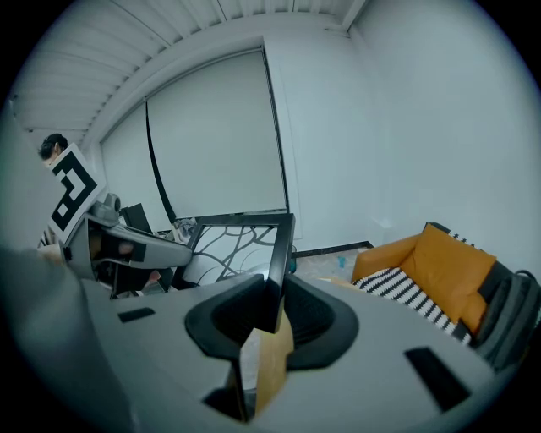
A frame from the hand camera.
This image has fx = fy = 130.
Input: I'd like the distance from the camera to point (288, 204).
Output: 141.0 cm
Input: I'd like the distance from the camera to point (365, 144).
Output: 98.7 cm
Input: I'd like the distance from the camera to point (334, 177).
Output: 113.3 cm
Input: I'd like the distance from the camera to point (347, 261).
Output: 125.4 cm
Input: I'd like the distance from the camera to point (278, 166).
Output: 128.4 cm
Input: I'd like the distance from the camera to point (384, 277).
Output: 58.4 cm
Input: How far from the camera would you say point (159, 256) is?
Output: 9.9 cm
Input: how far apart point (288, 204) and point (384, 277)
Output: 109.4 cm
